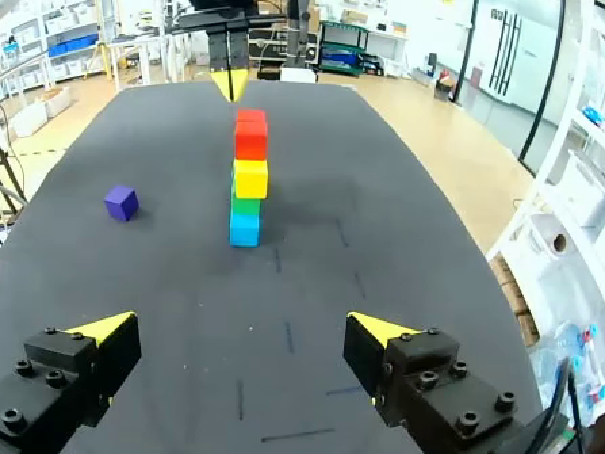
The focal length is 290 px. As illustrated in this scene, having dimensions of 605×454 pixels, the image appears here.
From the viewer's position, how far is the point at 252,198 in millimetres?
285

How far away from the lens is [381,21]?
388.9 centimetres

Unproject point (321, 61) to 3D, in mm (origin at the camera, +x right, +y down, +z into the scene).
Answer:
(364, -2392, 3689)

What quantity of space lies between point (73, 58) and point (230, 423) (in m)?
5.215

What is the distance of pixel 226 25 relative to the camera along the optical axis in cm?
25.1

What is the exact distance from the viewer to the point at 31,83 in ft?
9.031

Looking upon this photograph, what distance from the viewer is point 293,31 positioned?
2237mm

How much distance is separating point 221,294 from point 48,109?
11.320 ft

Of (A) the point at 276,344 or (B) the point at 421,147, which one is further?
(B) the point at 421,147

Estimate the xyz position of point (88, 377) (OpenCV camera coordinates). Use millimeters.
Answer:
(-54, 41, 52)

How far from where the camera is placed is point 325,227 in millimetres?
350

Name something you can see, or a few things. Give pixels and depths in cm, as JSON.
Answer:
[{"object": "purple cube", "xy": [121, 203], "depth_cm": 28.4}]

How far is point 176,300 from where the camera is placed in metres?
0.248

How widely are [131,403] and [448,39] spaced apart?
5.529 m

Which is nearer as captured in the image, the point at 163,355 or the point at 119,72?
the point at 163,355

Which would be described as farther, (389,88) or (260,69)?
(389,88)

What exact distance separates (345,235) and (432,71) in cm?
533.8

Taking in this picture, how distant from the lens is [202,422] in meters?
0.176
